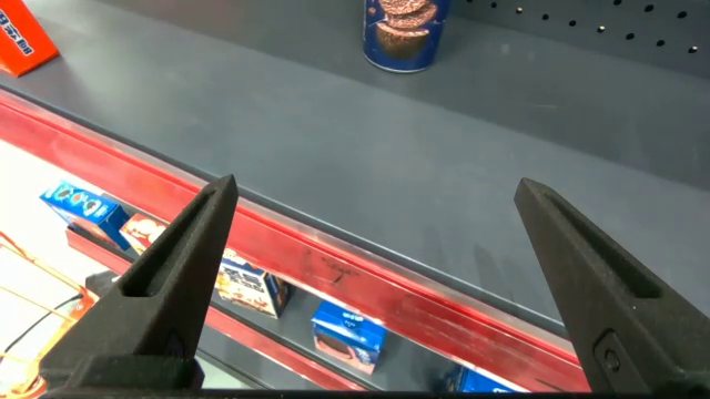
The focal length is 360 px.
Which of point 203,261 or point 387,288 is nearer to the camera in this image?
point 203,261

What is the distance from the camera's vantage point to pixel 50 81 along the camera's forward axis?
30.9cm

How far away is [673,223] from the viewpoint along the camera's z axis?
0.853ft

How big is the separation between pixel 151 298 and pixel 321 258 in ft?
0.592

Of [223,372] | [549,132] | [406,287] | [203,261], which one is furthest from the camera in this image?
[223,372]

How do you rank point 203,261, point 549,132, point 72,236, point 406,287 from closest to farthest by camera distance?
point 203,261 < point 406,287 < point 549,132 < point 72,236

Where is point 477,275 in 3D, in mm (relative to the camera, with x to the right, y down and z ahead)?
(78, 48, 228)

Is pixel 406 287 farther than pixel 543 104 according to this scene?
No

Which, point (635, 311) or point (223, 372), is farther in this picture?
point (223, 372)

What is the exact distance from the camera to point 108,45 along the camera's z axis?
34.2 cm

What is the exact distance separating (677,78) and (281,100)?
1.260 ft

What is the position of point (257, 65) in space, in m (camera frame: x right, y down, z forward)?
(-0.086, -0.121, 0.334)

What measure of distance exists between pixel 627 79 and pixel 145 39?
0.468 metres

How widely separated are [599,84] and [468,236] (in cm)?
23.2

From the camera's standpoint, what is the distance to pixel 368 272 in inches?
9.50

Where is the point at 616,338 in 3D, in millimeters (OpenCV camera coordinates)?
(56, 30, 78)

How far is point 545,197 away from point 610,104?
0.295m

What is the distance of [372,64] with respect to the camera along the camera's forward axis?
342mm

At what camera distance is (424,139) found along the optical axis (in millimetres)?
293

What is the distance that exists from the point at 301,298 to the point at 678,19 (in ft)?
1.877

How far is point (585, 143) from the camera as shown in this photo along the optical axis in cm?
30.1

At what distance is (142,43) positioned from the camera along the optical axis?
1.138 feet

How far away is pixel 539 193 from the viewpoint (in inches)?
4.48
